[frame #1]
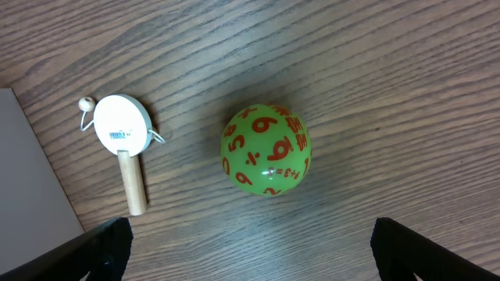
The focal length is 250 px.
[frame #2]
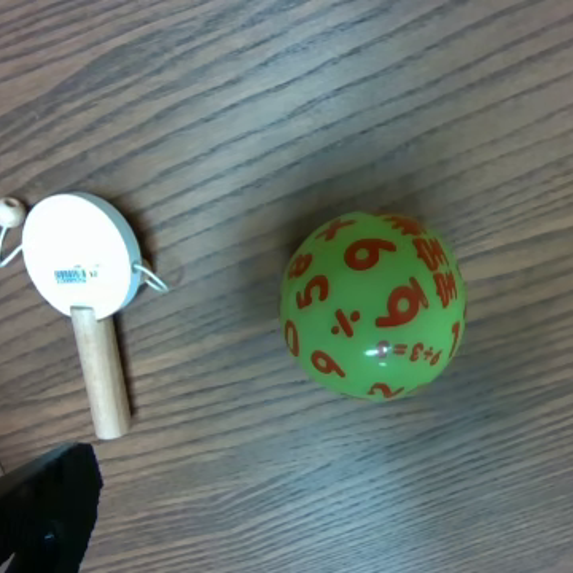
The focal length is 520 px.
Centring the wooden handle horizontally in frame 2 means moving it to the right.
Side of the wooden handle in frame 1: left.
